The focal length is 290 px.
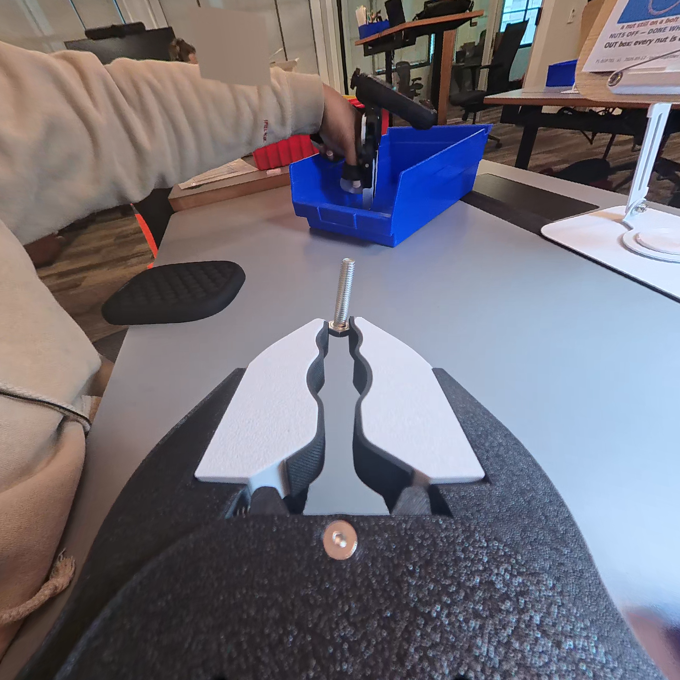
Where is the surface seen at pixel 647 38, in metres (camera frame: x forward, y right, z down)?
(0.268, 0.288, -0.283)

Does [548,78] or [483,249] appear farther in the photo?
[548,78]

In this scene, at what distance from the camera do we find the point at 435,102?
3204mm

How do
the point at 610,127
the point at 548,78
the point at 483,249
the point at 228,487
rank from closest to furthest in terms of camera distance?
the point at 228,487 → the point at 483,249 → the point at 610,127 → the point at 548,78

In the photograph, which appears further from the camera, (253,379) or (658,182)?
(658,182)

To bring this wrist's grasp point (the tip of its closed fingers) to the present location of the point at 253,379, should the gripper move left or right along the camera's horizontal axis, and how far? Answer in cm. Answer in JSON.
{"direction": "left", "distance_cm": 2.7}

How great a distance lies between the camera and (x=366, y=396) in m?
0.084

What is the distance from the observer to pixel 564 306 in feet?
0.939

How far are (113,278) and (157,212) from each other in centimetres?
168.2

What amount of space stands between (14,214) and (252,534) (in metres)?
0.426

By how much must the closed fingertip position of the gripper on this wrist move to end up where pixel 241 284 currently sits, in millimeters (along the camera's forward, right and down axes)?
(253, -137, -69)

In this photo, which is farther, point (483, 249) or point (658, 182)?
point (658, 182)

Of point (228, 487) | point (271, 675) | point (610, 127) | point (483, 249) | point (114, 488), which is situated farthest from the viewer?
point (610, 127)

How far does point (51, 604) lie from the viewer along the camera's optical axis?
163mm

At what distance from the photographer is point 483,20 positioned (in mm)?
4397

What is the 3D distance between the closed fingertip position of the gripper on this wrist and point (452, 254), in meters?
0.308

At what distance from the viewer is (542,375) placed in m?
0.231

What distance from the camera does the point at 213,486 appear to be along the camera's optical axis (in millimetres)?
62

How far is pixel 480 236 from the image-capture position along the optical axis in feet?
1.364

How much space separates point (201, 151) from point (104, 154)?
113 mm

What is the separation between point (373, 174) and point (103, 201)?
0.388m

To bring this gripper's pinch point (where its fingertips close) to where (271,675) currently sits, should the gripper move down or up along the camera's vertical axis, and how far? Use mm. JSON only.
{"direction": "down", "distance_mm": 51}

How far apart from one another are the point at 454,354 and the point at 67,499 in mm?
312

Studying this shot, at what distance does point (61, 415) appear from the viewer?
224 mm

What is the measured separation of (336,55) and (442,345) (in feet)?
22.548

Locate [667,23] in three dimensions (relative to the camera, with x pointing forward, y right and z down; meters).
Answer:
(0.256, 0.294, -0.284)

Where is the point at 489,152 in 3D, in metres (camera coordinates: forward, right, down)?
(3.332, 1.747, -2.194)
